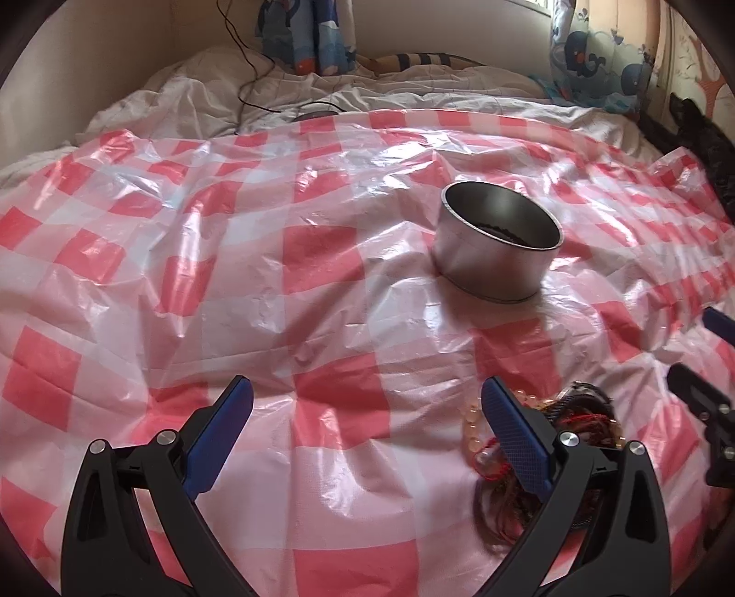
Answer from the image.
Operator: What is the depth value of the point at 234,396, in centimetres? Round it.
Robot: about 10 centimetres
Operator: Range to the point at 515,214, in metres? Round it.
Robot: about 0.22 metres
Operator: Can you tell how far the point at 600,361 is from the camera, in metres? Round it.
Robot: about 0.14 metres
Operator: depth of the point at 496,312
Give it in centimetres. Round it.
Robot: about 18 centimetres
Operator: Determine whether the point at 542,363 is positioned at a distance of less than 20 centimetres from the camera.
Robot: yes
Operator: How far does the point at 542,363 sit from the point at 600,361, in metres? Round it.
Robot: about 0.05 metres
